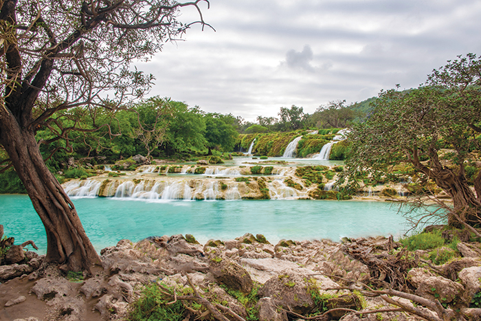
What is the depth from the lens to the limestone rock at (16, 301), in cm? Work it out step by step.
Edge pixels: (4, 305), (25, 297)
Real size parallel to the image plane ≈ 28.6 cm
Size in the image = √((25 − 4)² + (305 − 297)²) = 22 px
Focal length ≈ 270 px
Depth = focal length × real size / size in the image = 270 × 28.6 / 22 = 351.0 cm
